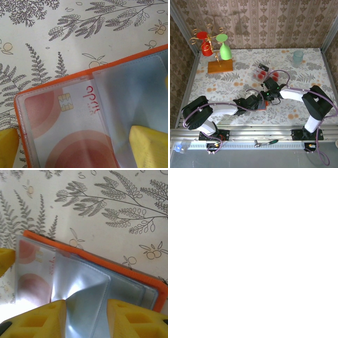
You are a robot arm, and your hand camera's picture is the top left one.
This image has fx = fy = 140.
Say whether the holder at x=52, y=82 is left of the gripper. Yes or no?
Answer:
yes
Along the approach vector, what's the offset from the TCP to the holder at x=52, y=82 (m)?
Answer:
0.026
